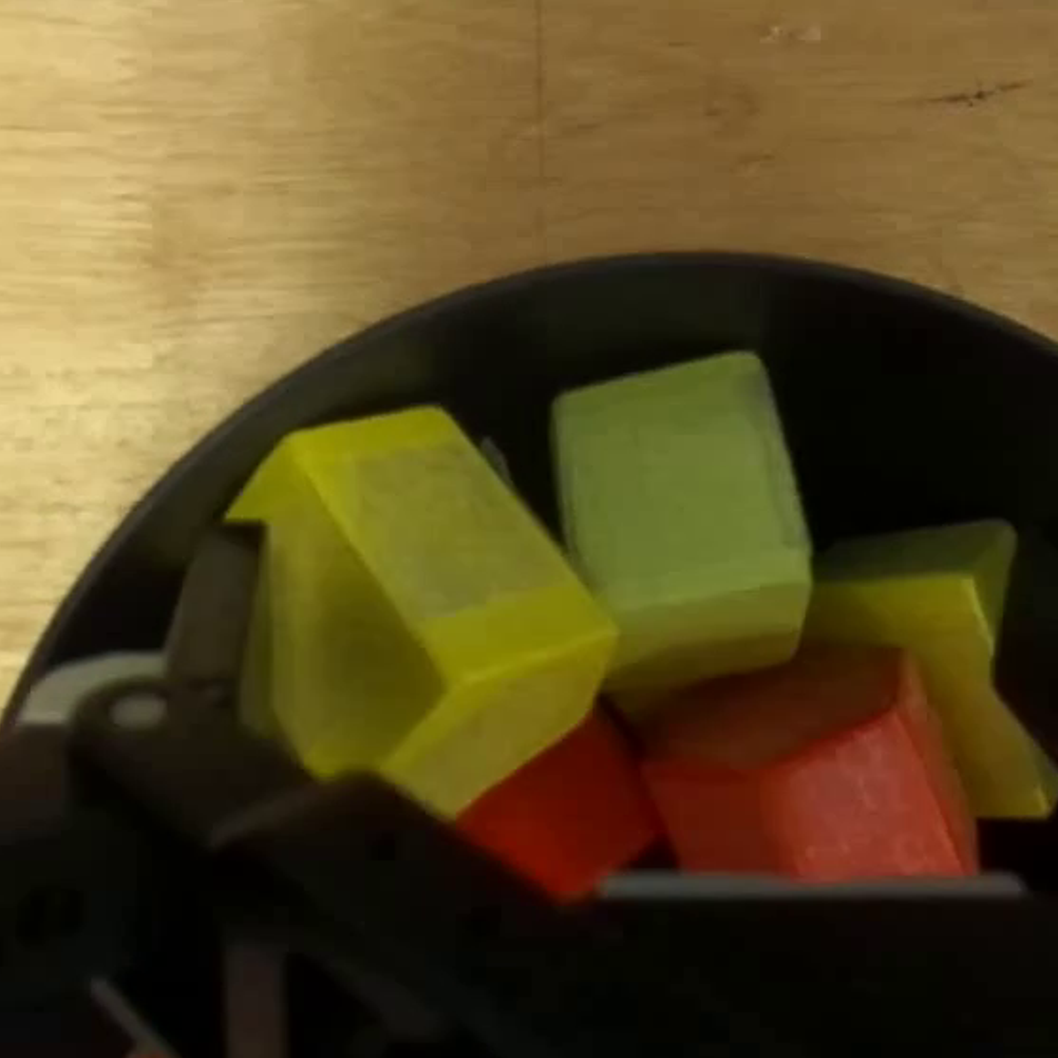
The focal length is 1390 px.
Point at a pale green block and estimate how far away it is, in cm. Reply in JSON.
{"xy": [671, 527], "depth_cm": 17.5}
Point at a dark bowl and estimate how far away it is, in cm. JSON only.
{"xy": [1003, 430], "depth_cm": 17.1}
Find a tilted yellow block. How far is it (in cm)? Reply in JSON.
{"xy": [435, 544], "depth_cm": 16.4}
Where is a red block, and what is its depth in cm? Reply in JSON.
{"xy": [872, 804], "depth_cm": 16.6}
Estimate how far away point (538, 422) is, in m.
0.192
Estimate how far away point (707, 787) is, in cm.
17.1
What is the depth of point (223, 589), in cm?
13.7
